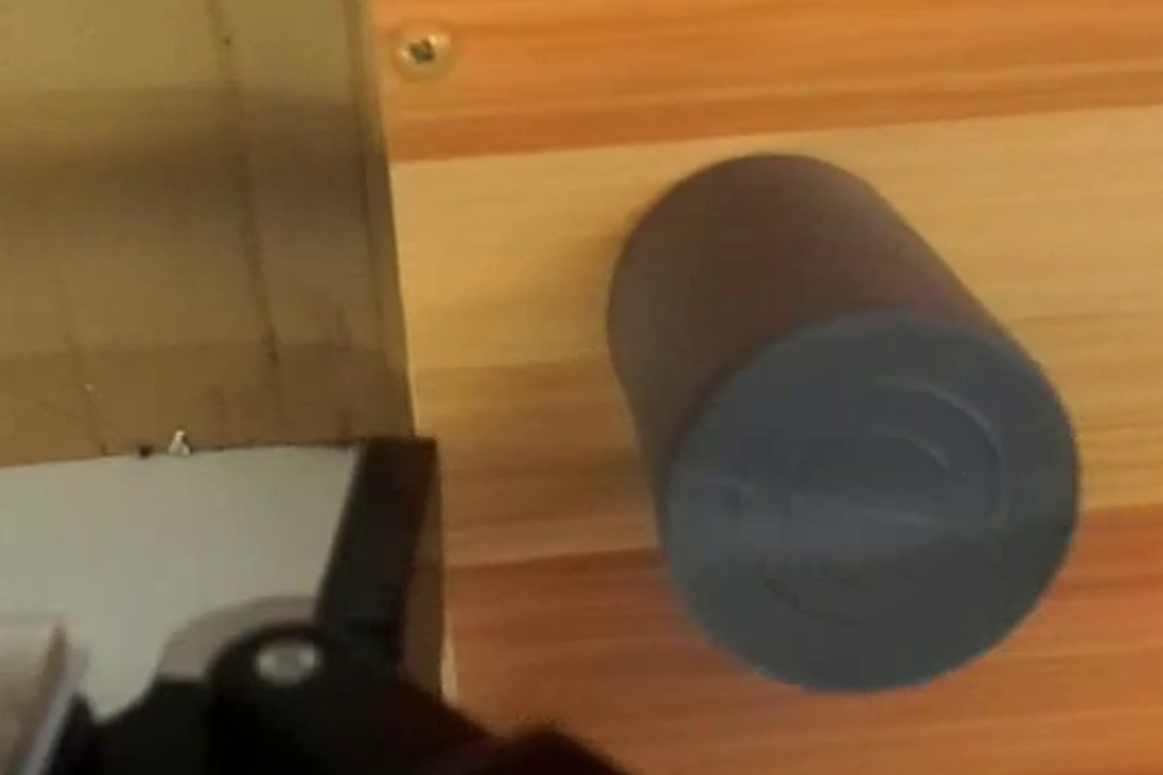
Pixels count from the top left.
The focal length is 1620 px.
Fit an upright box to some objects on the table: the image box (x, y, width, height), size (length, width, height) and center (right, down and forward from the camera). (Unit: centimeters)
- dark gray cylinder: [607, 155, 472, 536], [4.0, 3.8, 7.0], [2.6, -0.2, 18.8] cm

